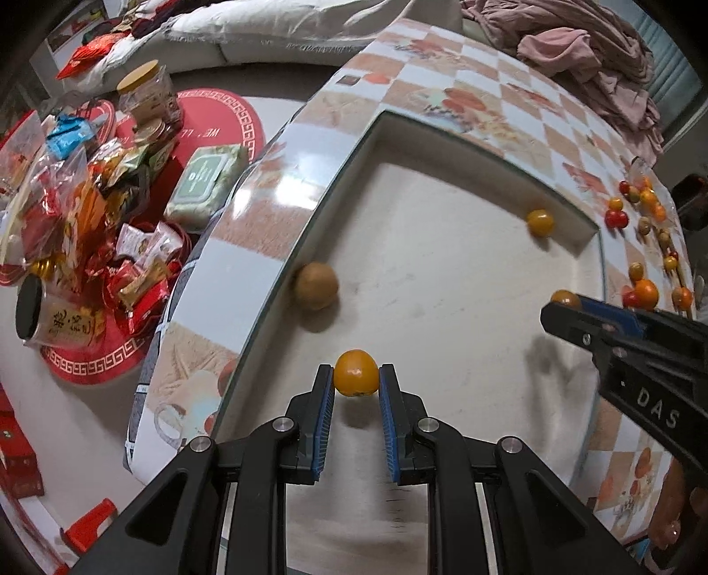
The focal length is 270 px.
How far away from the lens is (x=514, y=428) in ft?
0.462

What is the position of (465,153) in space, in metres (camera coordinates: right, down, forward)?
(0.082, -0.112, 0.172)

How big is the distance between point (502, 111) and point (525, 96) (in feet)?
0.362

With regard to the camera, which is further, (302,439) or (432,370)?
(432,370)

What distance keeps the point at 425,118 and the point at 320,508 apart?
1.043 feet

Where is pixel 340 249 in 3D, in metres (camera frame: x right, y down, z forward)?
(-0.010, -0.032, 0.165)

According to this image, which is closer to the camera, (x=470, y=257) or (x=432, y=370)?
(x=432, y=370)

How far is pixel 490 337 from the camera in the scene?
15.6 cm

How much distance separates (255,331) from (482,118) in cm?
30.0

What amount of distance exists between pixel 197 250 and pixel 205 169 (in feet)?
0.858

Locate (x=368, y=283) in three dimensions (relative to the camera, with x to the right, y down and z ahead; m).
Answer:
(0.007, -0.011, 0.160)

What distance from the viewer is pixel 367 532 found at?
0.385 feet

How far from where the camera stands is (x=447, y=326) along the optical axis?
0.156 metres

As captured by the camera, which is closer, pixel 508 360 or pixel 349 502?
pixel 349 502

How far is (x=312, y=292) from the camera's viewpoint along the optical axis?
137mm

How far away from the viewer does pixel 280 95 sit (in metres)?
0.932

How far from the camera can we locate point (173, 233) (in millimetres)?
314

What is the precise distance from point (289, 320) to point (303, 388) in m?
0.038

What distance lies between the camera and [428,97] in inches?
8.84

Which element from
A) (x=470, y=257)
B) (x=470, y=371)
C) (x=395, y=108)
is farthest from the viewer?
(x=395, y=108)

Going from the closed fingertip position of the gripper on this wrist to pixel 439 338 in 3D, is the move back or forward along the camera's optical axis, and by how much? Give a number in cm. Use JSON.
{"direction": "forward", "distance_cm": 2.3}

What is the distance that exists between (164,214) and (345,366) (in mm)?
376

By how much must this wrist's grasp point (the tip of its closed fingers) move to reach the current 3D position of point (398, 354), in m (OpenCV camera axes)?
(0.023, -0.006, 0.018)

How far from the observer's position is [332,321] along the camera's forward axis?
0.152m

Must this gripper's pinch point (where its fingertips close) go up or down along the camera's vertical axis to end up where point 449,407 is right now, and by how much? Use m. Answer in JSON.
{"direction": "down", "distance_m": 0.025}

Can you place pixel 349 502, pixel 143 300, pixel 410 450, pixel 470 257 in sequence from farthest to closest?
pixel 143 300 > pixel 470 257 > pixel 349 502 > pixel 410 450

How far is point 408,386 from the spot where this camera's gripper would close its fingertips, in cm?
3.4
